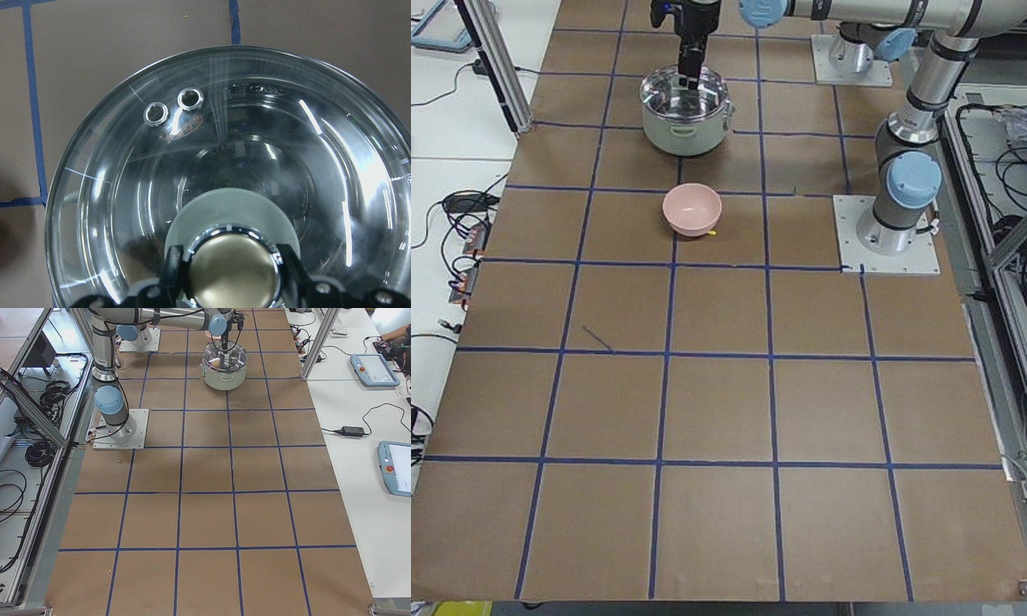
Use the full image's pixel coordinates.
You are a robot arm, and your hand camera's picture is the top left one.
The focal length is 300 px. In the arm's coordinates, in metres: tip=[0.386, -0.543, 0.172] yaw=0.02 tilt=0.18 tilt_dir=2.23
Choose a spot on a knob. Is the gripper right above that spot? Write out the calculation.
Knob: pixel (232, 270)
Going straight down, the gripper lands at: (228, 261)
Error right in the image: about 0.003 m
Error up in the image: about 0.004 m
Image right, in the arm's axes = (cos(yaw), sin(yaw)) = (cos(0.02), sin(0.02)) = (1.000, 0.020)
Image up, in the arm's axes = (-sin(yaw), cos(yaw)) = (-0.020, 1.000)
Move = error right * image right + error up * image up = 0.003 * (1.000, 0.020) + 0.004 * (-0.020, 1.000) = (0.003, 0.004) m
Goal = tip + move = (0.386, -0.543) + (0.003, 0.004) = (0.389, -0.539) m
Distance to move = sqrt(0.003^2 + 0.004^2) = 0.005 m
Lined up (within 0.02 m)? 0.005 < 0.02, so yes
